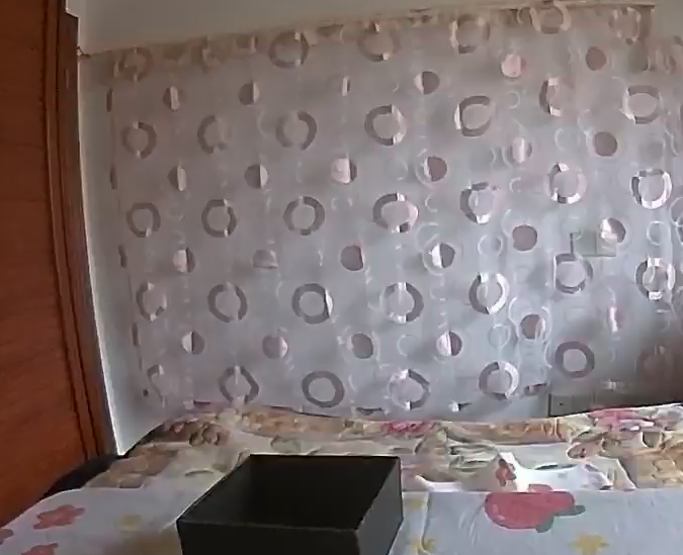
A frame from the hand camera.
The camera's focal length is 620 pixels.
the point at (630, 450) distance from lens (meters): 1.18
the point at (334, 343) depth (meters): 2.27
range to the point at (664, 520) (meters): 0.41
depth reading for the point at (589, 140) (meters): 2.06
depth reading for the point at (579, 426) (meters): 1.36
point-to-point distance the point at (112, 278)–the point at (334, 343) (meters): 0.94
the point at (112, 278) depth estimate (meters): 2.40
